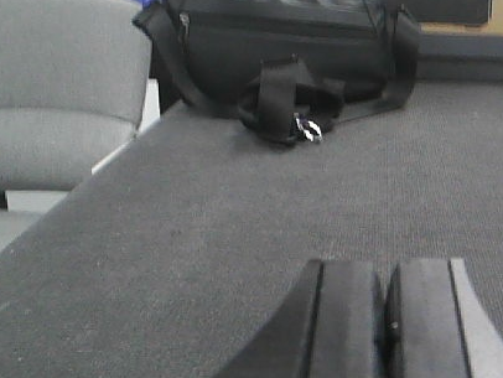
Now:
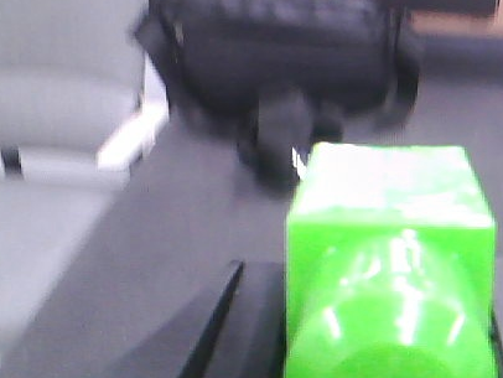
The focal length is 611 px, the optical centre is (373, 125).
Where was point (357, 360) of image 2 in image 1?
out of view
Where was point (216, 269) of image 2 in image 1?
[215, 194]
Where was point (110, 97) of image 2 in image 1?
[108, 129]
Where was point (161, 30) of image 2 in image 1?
[167, 16]
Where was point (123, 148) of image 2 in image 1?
hidden
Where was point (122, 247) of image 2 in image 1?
[118, 181]
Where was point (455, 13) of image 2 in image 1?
[449, 18]
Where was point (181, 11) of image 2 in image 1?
out of view
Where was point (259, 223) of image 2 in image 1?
[259, 166]
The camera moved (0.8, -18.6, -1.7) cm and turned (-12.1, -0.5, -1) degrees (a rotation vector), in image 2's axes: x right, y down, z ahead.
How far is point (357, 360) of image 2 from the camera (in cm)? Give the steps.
Match in image 1: out of view, so can't triangulate
Depth ≈ 7.6 cm
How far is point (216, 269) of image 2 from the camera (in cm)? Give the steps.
Match in image 1: (215, 194)
Lens distortion: small
Without the rotation = (215, 194) rotated by (12.1, 0.5, 1) degrees = (221, 62)
Disparity in y = 62 - 269 = -207 px
Pixels from centre = 62 - 125 = -63 px
Depth = (focal length × move down - pixels from centre × move ahead) / disparity = (611 × (-18.6) - (-63) × (-1.7)) / (-207) = (-11364.6 - 107.1) / (-207) = -11471.7 / (-207) = 55.4 cm
